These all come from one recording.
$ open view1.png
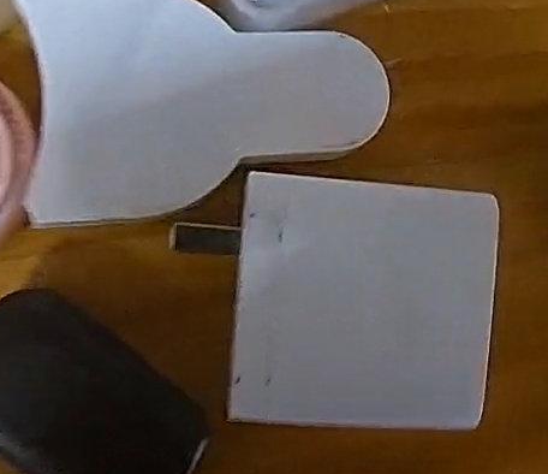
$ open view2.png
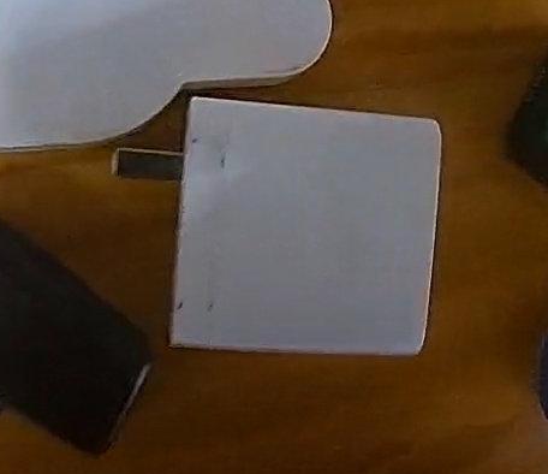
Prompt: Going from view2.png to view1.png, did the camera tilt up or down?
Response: up

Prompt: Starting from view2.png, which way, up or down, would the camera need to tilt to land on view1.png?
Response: up

